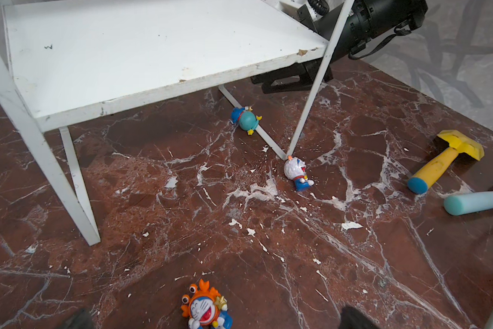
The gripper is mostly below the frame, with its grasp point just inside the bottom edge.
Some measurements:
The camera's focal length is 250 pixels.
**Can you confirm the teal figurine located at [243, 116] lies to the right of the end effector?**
Yes

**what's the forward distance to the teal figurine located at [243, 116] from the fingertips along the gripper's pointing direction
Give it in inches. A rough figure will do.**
Roughly 14 inches ahead of the tips.

